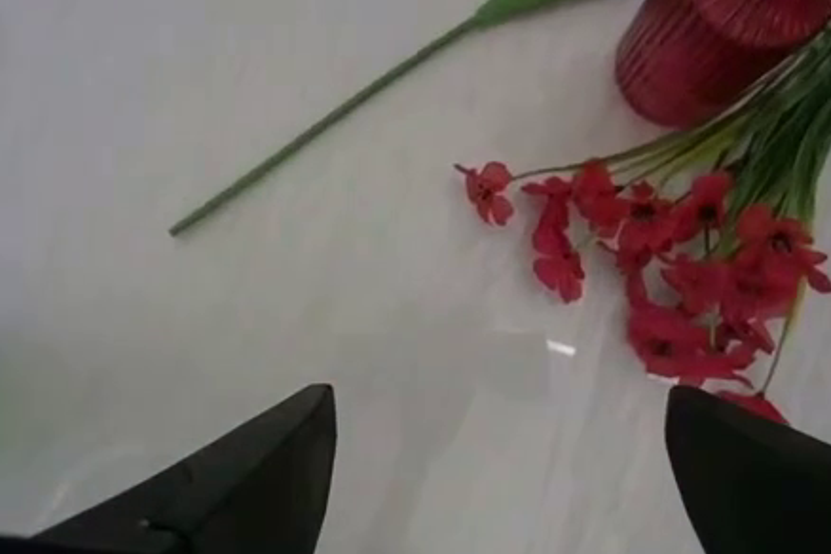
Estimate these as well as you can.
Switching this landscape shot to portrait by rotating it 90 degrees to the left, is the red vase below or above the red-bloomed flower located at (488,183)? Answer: above
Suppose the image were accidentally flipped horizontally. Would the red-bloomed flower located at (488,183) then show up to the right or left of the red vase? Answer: right
